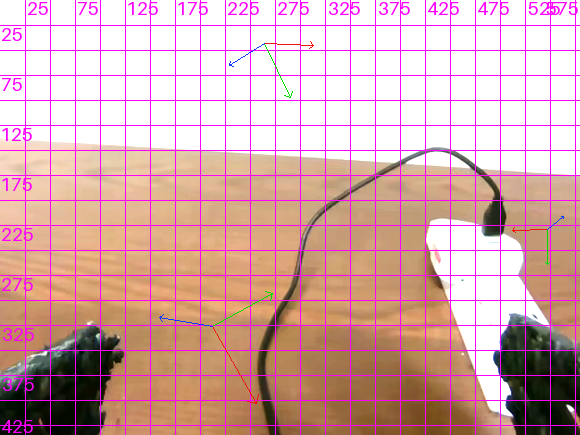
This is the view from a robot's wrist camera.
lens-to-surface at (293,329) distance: 31.7 centimeters
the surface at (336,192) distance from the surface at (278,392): 29.8 centimeters
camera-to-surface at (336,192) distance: 51.4 centimeters
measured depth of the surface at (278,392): 26.7 centimeters
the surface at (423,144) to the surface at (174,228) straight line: 38.8 centimeters
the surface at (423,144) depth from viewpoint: 59.5 centimeters
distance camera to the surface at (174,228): 43.5 centimeters
